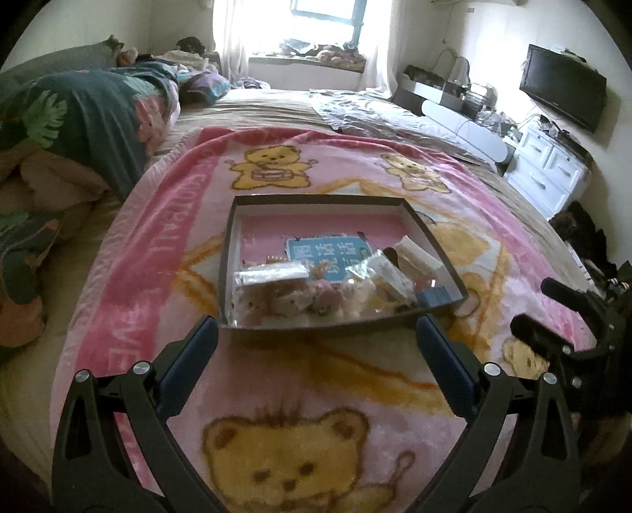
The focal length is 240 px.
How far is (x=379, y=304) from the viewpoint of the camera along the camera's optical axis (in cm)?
26.9

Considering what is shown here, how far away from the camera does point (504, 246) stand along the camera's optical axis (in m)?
0.435

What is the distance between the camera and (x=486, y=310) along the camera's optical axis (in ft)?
0.997

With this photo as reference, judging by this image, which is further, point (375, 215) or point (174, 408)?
point (375, 215)

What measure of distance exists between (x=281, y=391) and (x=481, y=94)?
2611 mm

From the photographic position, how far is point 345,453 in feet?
0.531

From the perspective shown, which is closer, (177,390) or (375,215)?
(177,390)

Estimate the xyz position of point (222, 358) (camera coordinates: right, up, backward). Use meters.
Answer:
(-0.096, -0.110, -0.219)

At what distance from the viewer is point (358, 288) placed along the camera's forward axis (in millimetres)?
259

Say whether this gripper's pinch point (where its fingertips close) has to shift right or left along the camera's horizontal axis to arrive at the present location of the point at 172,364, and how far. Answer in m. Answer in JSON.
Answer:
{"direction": "left", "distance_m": 0.050}

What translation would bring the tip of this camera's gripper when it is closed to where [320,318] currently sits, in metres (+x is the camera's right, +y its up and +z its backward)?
(0.006, -0.037, -0.125)

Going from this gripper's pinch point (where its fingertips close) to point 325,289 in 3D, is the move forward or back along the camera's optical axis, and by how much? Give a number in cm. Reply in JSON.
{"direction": "forward", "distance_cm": 12.8}

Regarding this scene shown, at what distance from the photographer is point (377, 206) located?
42.4 cm

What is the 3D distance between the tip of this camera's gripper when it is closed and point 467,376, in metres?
0.085

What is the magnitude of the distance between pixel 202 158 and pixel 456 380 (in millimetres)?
609

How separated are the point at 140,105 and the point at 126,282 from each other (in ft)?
1.154

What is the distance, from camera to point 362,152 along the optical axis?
63.9 centimetres

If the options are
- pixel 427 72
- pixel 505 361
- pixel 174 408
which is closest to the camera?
pixel 174 408

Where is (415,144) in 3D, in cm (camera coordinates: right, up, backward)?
(37.9, 40.8, -80.7)

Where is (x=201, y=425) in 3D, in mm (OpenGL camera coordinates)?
(-105, -161, -163)

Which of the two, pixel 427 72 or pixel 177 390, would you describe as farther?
pixel 427 72

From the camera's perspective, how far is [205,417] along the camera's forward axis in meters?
0.171

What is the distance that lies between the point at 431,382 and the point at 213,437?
0.756ft

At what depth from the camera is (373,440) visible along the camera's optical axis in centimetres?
17.1

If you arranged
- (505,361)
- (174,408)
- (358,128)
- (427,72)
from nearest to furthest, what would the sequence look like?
(174,408) < (505,361) < (358,128) < (427,72)

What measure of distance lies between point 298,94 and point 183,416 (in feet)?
5.299

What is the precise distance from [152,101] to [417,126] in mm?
1187
